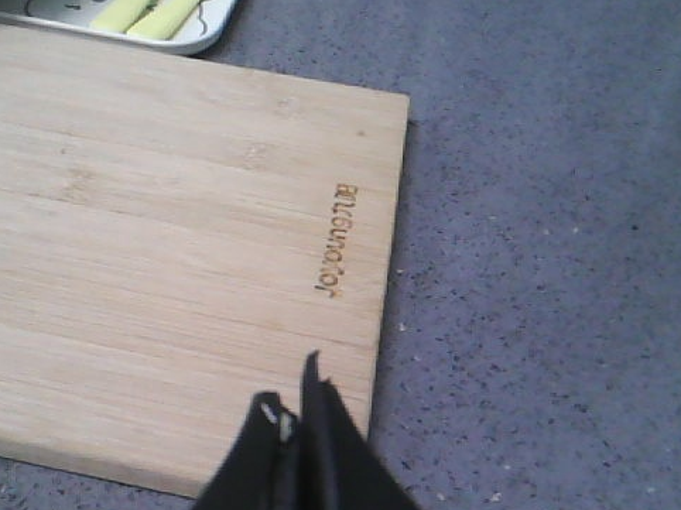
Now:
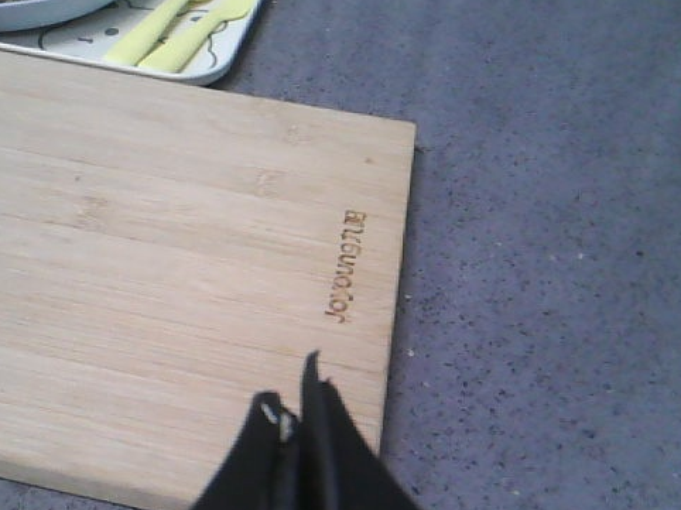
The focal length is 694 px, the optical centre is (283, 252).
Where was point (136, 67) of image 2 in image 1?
[124, 34]
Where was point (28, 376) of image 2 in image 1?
[13, 351]
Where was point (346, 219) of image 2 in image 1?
[338, 193]
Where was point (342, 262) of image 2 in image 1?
[333, 236]
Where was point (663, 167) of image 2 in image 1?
[659, 140]
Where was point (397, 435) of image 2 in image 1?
[387, 410]
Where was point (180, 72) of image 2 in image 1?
[168, 40]
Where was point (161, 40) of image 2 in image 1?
[150, 7]
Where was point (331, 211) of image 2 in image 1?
[322, 184]
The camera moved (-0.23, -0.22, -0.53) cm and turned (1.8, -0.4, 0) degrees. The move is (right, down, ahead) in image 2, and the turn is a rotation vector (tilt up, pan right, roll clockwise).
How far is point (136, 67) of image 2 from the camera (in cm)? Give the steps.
In image 1: (124, 34)
Lens distortion: small
Without the rotation = (124, 34) rotated by (-1.8, 0.4, 0) degrees = (131, 58)
Disparity in y = 58 − 67 = -9 px, too small to triangulate
Depth by eye ≈ 42.2 cm
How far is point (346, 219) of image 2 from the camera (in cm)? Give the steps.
In image 1: (338, 193)
Lens distortion: small
Without the rotation = (338, 193) rotated by (-1.8, 0.4, 0) degrees = (343, 215)
Disparity in y = 215 − 219 = -4 px, too small to triangulate
Depth by eye ≈ 32.9 cm
